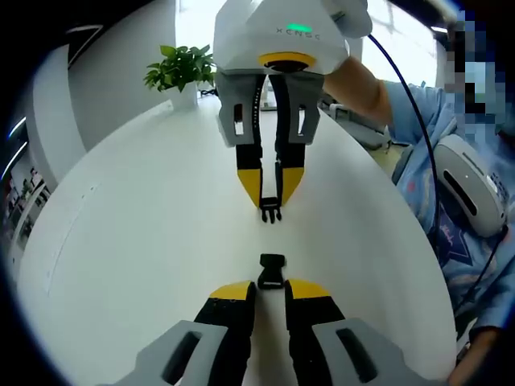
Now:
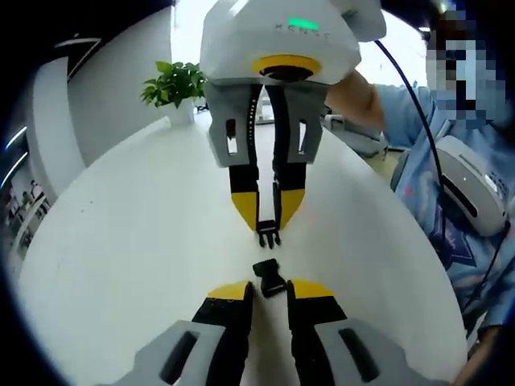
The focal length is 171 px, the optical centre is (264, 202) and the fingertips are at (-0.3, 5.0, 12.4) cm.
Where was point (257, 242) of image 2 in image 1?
[259, 217]
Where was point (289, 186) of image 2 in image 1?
[290, 164]
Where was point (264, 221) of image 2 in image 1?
[267, 198]
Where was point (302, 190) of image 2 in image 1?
[302, 168]
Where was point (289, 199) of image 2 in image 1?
[290, 175]
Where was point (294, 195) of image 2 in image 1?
[295, 173]
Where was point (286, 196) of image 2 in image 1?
[287, 173]
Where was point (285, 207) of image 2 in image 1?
[286, 183]
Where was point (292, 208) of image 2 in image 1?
[292, 185]
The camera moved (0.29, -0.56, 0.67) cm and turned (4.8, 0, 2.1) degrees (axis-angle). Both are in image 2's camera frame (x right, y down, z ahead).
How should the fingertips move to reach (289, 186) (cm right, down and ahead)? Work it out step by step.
In image 1: (290, 164)
Lens distortion: small
Without the rotation = (290, 164) rotated by (-4.8, 0, -2.1) degrees = (288, 178)
Parallax in y = 178 - 186 = -8 px, too small to triangulate
Estimated depth ≈ 12.9 cm
Right of the camera = (x - centre x) · depth / focal length = (289 - 264) · 12.9 / 171 = 1.9 cm
Down from the camera = (y - centre y) · depth / focal length = (186 - 202) · 12.9 / 171 = -1.2 cm
Offset = (right, down, depth) - fingertips = (1.9, -1.2, 12.9) - (-0.3, 5.0, 12.4) = (2.2, -6.2, 0.5) cm
Between the fingers? no
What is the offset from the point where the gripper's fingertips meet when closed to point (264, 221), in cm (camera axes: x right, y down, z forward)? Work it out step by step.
In image 1: (267, 198)
Lens distortion: small
Without the rotation = (267, 198) rotated by (-4.8, 0, -2.1) degrees = (267, 212)
Parallax in y = 212 - 221 = -9 px, too small to triangulate
Estimated depth ≈ 16.2 cm
Right of the camera = (x - centre x) · depth / focal length = (264 - 264) · 16.2 / 171 = 0.0 cm
Down from the camera = (y - centre y) · depth / focal length = (221 - 202) · 16.2 / 171 = 1.8 cm
Offset = (right, down, depth) - fingertips = (0.0, 1.8, 16.2) - (-0.3, 5.0, 12.4) = (0.3, -3.2, 3.8) cm
Between the fingers? no
